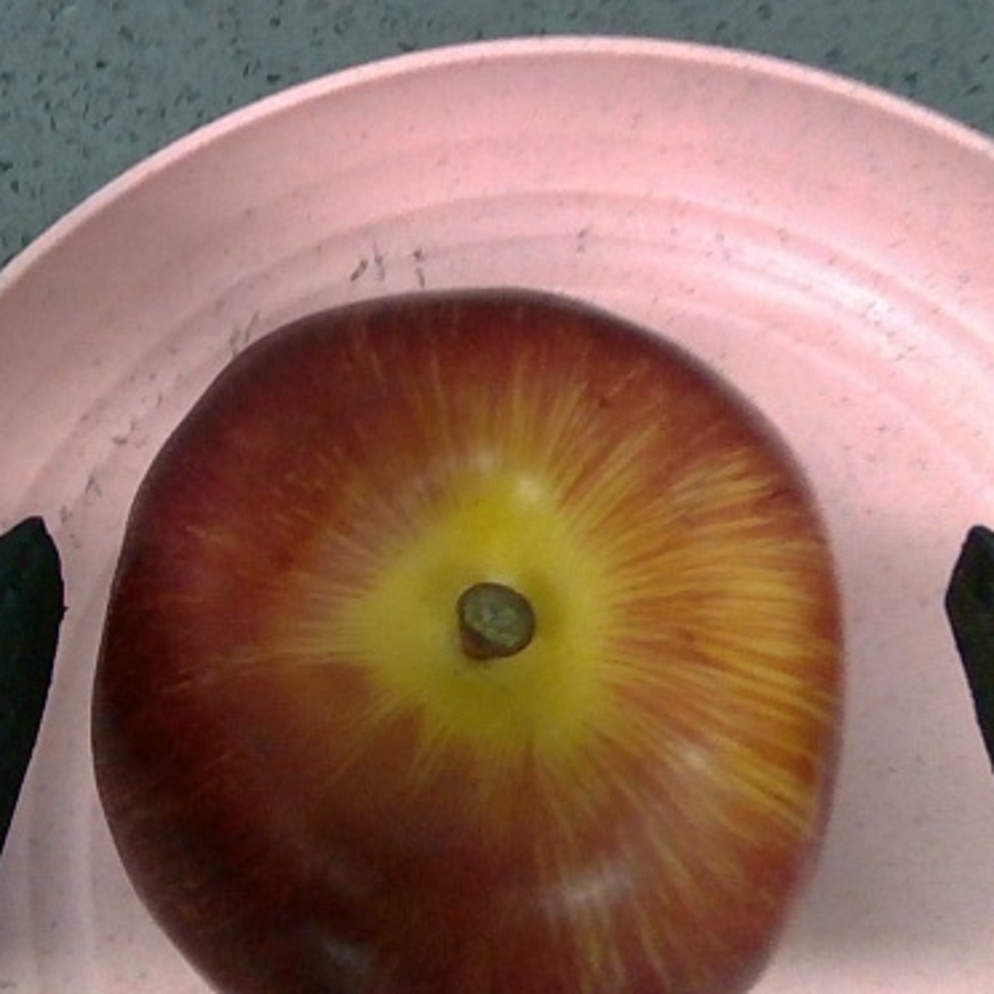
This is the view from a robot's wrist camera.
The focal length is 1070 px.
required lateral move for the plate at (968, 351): Right.
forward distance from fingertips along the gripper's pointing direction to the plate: 0.065 meters.
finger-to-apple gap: 0.017 meters.
